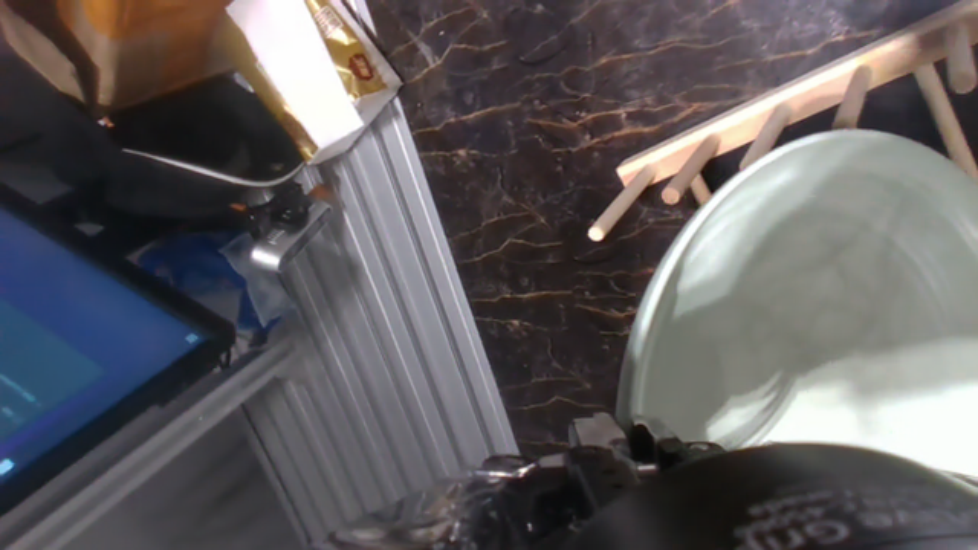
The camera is 42 cm above the work surface.
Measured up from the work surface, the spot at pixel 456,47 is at 0 cm.
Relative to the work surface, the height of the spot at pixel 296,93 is 6 cm.
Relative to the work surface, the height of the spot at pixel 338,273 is 0 cm.
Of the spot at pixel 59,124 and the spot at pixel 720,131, the spot at pixel 720,131 is lower.
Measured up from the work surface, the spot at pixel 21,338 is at 26 cm.
